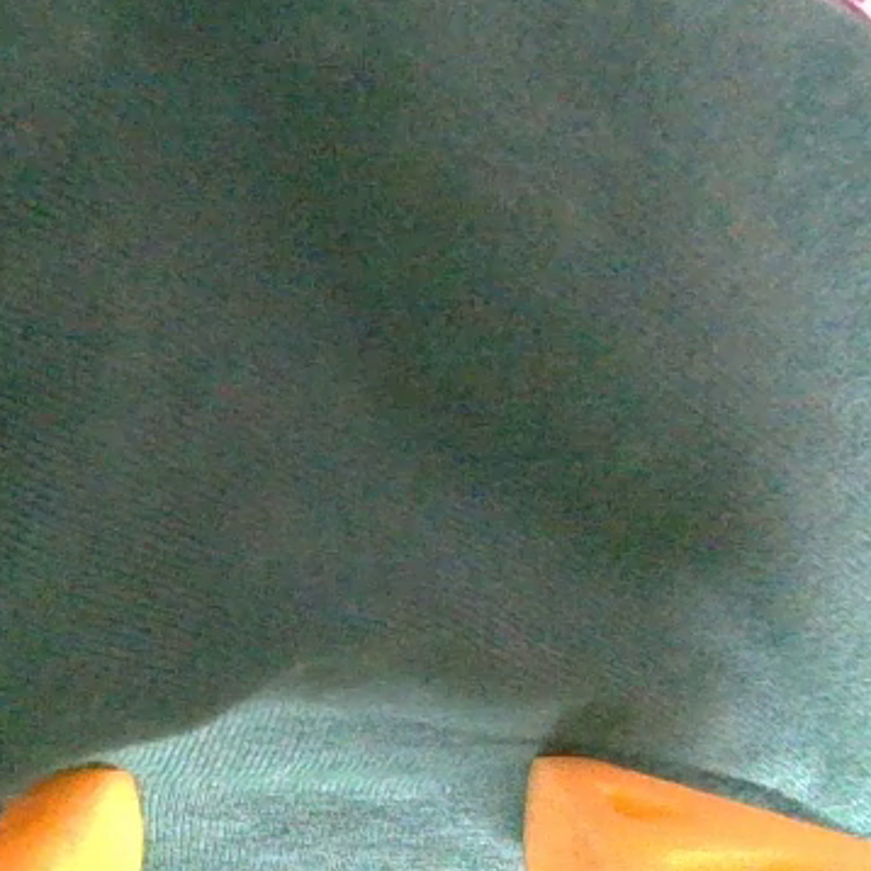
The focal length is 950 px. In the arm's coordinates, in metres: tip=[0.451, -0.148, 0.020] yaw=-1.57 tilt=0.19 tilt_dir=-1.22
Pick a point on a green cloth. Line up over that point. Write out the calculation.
Green cloth: at (302, 344)
Where the gripper would land: (325, 800)
Offset right in the picture ≈ -0.002 m
Offset up in the picture ≈ 0.047 m
Picture right, in the arm's axes = (cos(yaw), sin(yaw)) = (cos(-1.57), sin(-1.57)) = (0.001, -1.000)
Picture up, in the arm's axes = (-sin(yaw), cos(yaw)) = (1.000, 0.001)
Move = offset right × picture right + offset up × picture up = -0.002 × (0.001, -1.000) + 0.047 × (1.000, 0.001) = (0.047, 0.002) m
New position = tip + move = (0.451, -0.148) + (0.047, 0.002) = (0.498, -0.146) m
Distance to move = √(0.047² + 0.002²) = 0.047 m
Lined up before the move (within 0.02 m)? 0.047 ≥ 0.02, so no
